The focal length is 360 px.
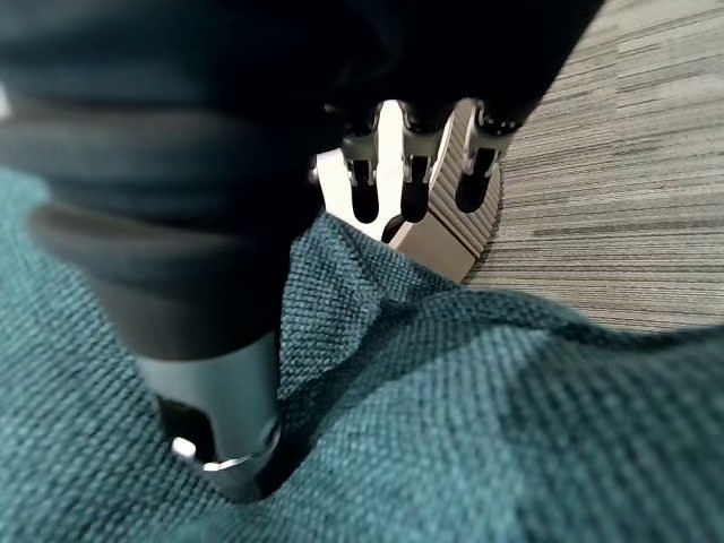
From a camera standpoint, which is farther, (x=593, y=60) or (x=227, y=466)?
(x=593, y=60)

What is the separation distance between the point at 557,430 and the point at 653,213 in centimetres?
73.1

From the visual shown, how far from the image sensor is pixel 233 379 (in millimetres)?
71

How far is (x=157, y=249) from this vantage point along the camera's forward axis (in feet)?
0.176

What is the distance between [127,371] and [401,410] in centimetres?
6.7

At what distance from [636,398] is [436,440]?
0.101ft

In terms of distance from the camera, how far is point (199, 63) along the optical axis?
0.042 metres

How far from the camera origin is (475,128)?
0.435ft

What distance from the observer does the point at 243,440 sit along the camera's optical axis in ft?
0.265

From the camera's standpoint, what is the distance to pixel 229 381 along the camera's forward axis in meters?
0.071

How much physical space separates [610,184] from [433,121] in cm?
69.8

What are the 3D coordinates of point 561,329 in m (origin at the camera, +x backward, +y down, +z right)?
(-0.073, 0.008, 0.044)

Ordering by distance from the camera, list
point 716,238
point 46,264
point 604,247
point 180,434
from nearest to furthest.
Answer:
1. point 180,434
2. point 46,264
3. point 716,238
4. point 604,247

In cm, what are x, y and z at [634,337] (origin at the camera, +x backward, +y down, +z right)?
(-6.3, 0.9, 5.1)

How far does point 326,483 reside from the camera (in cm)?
7.4

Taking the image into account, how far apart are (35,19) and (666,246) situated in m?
0.757

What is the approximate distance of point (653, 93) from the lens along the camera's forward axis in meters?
0.636

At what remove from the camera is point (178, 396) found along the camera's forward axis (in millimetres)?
68

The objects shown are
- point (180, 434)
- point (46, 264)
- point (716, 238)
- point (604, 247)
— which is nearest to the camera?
point (180, 434)

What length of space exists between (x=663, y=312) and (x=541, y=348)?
654 mm

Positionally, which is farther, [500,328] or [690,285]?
[690,285]

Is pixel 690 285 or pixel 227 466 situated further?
pixel 690 285

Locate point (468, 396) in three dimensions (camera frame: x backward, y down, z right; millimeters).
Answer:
(-68, 21, 24)
